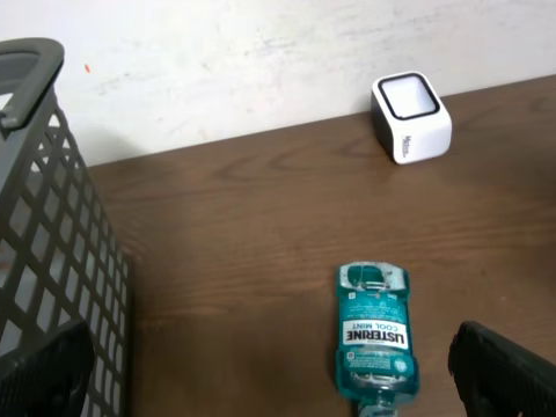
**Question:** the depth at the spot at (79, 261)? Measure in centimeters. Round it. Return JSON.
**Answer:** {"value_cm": 30}

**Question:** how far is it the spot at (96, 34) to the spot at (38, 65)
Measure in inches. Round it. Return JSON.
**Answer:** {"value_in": 12}

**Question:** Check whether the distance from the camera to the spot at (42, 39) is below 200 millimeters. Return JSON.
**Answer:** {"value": false}

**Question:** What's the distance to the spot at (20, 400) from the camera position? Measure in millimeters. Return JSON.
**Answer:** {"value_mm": 74}

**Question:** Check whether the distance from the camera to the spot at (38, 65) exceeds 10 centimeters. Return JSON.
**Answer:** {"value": true}

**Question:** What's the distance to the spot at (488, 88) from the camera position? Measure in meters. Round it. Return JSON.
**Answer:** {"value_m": 0.68}

